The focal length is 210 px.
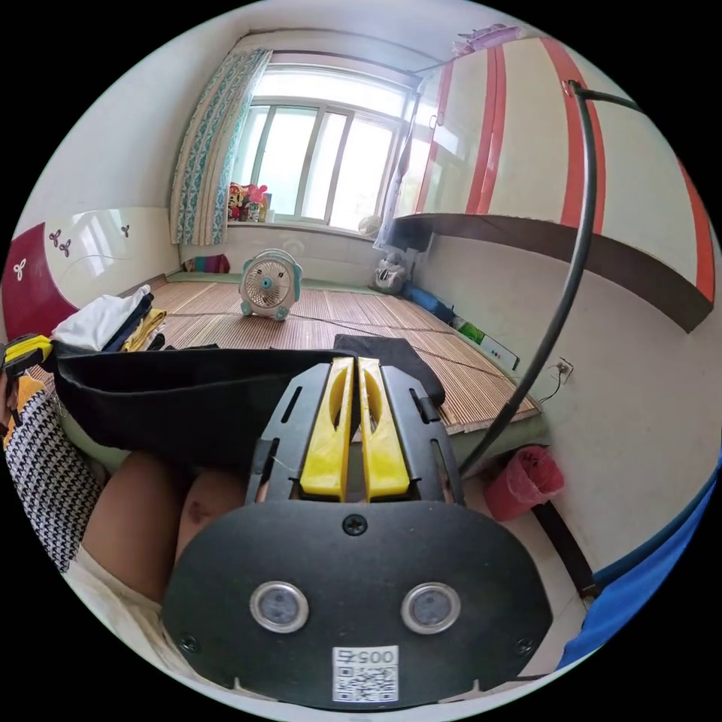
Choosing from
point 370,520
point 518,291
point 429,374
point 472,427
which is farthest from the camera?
point 518,291

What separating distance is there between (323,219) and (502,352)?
2.119 m

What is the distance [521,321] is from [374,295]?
122.6 cm

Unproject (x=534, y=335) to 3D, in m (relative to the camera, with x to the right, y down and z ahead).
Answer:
(1.037, -0.189, 1.016)

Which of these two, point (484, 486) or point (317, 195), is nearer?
point (484, 486)

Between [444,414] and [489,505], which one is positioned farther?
[489,505]

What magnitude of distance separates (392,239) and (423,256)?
19.46 inches

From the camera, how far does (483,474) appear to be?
1.102 metres

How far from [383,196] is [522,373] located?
2.224 m

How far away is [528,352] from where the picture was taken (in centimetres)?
106.3

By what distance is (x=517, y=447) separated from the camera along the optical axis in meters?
0.731

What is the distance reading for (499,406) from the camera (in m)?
0.730

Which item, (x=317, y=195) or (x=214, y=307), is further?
(x=317, y=195)

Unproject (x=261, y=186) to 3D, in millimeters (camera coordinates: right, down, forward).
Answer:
(-987, -1742, 1464)

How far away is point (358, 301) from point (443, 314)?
2.280 ft

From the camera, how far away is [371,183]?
184.1 centimetres

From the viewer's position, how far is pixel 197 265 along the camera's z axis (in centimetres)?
155.1

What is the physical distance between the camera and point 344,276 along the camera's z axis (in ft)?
6.741

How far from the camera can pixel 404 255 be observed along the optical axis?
1.951m

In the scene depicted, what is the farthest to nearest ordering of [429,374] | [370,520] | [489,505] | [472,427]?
1. [489,505]
2. [429,374]
3. [472,427]
4. [370,520]

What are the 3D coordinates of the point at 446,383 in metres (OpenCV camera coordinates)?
(0.333, 0.066, 0.801)

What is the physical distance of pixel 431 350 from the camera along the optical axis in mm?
1032

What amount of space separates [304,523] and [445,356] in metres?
1.051
